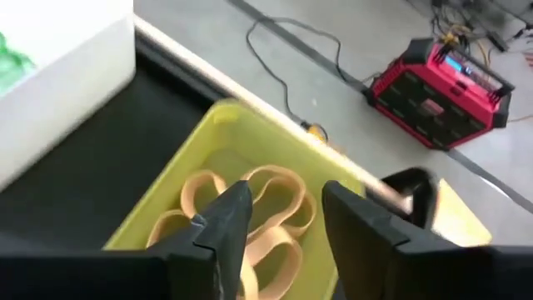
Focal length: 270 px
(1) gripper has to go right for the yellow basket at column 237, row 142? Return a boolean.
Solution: false
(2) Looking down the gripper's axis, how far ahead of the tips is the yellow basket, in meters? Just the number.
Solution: 0.116
